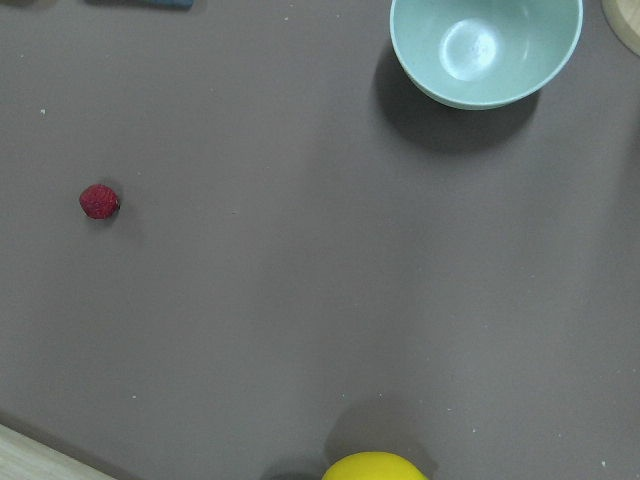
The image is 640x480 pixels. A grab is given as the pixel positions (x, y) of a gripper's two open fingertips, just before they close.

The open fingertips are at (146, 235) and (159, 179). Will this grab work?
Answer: No

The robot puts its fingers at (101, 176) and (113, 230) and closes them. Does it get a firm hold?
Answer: Yes

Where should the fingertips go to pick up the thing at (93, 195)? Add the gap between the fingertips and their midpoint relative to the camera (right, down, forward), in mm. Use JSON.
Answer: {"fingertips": [[99, 231], [113, 176]], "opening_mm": 52, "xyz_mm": [-199, -32, 428]}

